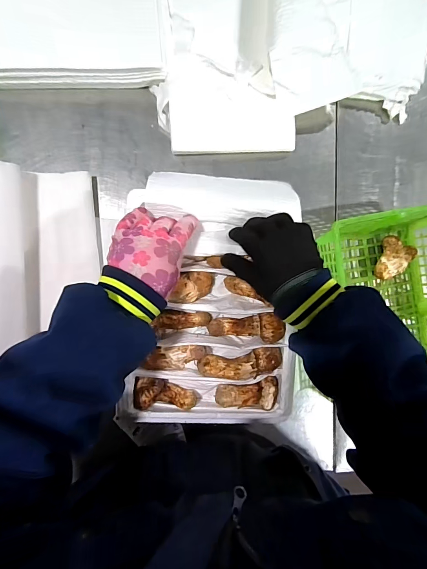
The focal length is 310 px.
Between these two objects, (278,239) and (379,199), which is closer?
(278,239)

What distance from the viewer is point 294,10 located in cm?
46.3

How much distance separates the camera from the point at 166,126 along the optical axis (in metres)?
0.502

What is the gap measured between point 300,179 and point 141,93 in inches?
11.69

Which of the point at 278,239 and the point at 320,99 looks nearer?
the point at 278,239

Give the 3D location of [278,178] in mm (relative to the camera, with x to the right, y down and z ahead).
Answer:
(111, -180, 531)

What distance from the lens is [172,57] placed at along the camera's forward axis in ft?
1.571

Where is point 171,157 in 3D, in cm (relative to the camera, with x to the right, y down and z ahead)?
(-6.9, -20.8, 51.2)

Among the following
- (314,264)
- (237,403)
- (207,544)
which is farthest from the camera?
(237,403)

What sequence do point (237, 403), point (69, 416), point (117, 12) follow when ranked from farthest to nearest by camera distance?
point (117, 12)
point (237, 403)
point (69, 416)

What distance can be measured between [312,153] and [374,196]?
141 millimetres

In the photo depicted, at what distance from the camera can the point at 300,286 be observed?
33.1cm

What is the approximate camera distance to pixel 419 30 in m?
0.525

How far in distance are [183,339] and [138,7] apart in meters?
0.494

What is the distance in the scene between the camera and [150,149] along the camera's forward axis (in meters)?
0.509

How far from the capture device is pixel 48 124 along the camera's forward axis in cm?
49.3

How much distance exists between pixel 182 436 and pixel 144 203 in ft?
1.211

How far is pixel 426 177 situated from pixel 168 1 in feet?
1.717

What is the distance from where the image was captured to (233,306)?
1.321ft

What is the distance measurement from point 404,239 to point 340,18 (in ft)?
1.233

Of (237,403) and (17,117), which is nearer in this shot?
(237,403)

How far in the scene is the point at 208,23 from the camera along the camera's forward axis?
19.63 inches

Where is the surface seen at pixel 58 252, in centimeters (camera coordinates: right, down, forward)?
(-23.3, -4.9, 46.9)
